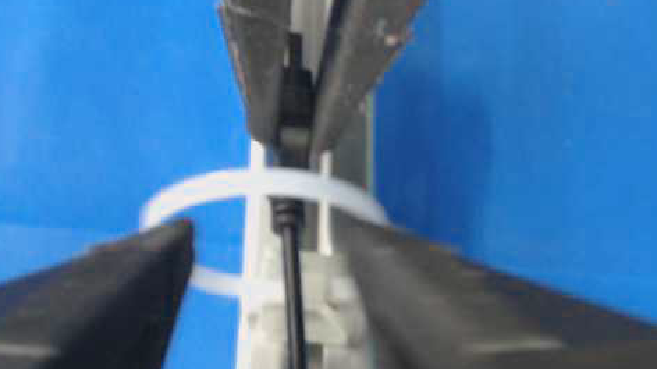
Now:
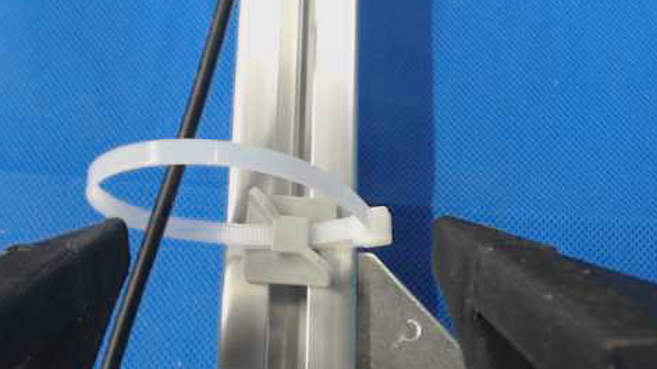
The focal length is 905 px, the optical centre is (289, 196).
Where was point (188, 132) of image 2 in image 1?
hidden
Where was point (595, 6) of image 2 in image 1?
[610, 64]
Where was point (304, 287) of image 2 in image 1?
[319, 345]
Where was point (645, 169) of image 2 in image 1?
out of view
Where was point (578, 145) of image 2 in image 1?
[596, 203]
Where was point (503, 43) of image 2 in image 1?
[519, 101]
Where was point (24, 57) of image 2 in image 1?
[43, 113]
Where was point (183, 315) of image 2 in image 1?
out of view
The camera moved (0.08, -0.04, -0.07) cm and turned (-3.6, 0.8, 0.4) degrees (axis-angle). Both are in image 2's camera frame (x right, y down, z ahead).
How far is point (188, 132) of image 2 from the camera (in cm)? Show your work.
Same point in image 1: hidden, so can't triangulate
Estimated depth ~ 24.2 cm
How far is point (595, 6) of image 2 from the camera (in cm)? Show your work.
Same point in image 1: (610, 64)
Lens distortion: small
Without the rotation = (610, 64) rotated by (3.6, -0.8, -0.4) degrees = (598, 4)
Parallax in x = 598 - 595 = 3 px, too small to triangulate
Estimated depth ~ 25.9 cm
